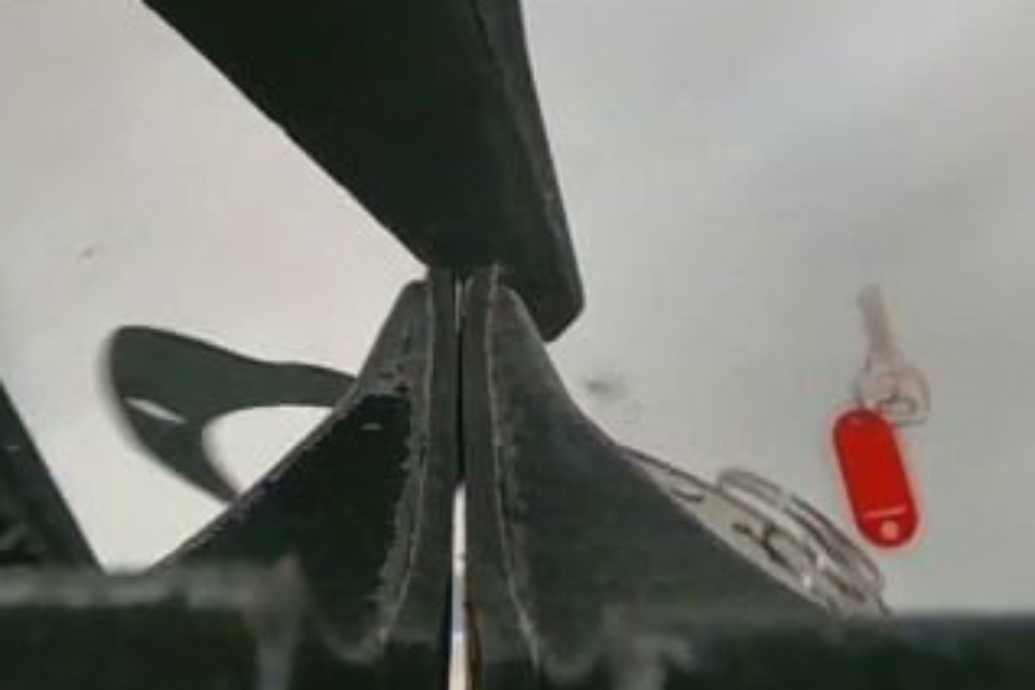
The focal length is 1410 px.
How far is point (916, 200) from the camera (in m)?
0.544
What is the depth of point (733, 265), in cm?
52.9
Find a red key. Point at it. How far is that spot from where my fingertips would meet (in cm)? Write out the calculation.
Where the fingertips would meet: at (458, 320), depth ≈ 14.9 cm
Red key: at (870, 450), depth ≈ 49.0 cm
Ahead = object depth - fingertip depth = 49.0 - 14.9 = 34.1 cm
Right of the fingertips ≈ 14.0 cm
Down from the fingertips ≈ 8.5 cm
Total distance = √(ahead² + right² + down²) = √(34.1² + 14.0² + 8.5²) = 37.8 cm
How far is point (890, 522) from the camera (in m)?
0.480
